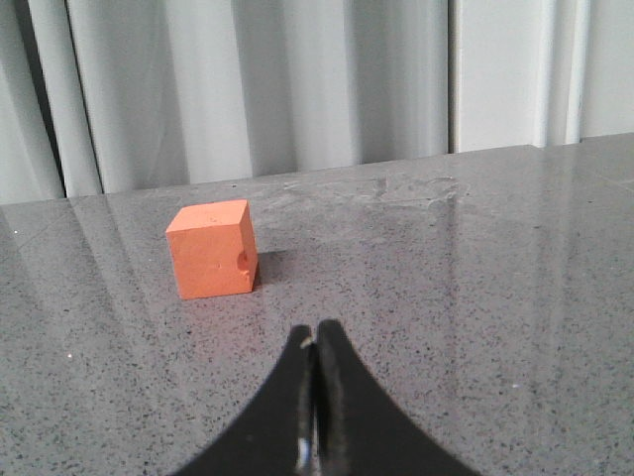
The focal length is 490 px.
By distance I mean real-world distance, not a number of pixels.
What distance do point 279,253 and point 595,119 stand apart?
1.797ft

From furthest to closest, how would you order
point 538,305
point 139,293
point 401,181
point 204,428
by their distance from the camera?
1. point 401,181
2. point 139,293
3. point 538,305
4. point 204,428

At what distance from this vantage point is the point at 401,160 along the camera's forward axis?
745 mm

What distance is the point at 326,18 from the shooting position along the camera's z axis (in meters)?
0.666

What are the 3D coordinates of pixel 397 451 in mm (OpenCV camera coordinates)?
(11, 30, 65)

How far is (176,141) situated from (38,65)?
0.692 feet

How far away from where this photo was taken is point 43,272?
49.1 cm

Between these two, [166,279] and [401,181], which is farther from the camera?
[401,181]

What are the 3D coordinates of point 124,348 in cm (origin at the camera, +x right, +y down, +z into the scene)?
(-13.4, 8.6, 34.6)

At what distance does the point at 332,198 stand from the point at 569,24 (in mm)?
402

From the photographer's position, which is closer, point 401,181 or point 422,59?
point 401,181

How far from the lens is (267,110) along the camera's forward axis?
712 mm

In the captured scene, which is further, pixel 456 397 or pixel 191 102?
pixel 191 102

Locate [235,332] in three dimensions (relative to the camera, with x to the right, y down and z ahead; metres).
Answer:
(-0.056, 0.076, 0.351)

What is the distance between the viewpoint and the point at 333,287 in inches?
15.65

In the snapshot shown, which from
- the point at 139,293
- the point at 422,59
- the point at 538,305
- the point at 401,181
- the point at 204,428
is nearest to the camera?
the point at 204,428

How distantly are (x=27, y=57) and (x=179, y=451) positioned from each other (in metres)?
0.645

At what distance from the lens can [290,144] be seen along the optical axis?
0.735 m

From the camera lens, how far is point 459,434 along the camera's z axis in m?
0.244

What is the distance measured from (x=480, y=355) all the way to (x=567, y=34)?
0.556 metres

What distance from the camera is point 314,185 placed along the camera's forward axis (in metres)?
0.667

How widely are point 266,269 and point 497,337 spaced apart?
208 millimetres

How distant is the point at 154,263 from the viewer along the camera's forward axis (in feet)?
1.579
